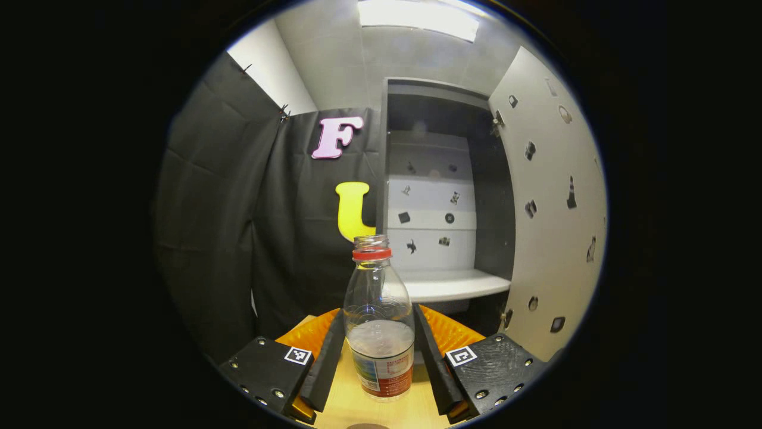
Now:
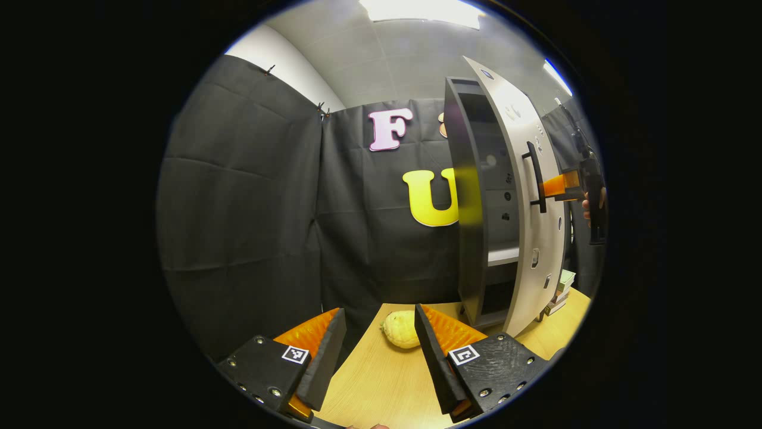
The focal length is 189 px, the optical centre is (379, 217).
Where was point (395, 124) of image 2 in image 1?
[343, 132]
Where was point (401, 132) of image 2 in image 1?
[346, 141]
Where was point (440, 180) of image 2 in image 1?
[373, 194]
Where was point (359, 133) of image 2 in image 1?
[307, 138]
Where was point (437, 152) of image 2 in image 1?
[376, 164]
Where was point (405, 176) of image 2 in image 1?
[338, 187]
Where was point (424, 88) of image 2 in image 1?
hidden
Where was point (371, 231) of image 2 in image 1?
[298, 240]
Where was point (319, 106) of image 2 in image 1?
[282, 108]
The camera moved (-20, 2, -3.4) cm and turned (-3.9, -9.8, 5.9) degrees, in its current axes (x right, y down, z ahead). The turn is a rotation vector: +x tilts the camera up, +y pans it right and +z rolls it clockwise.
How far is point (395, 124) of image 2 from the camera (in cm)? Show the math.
Match in image 1: (343, 132)
Lens distortion: too large to triangulate
Estimated depth ≈ 105.2 cm
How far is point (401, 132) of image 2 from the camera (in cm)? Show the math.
Match in image 1: (346, 141)
Lens distortion: too large to triangulate
Estimated depth ≈ 103.4 cm
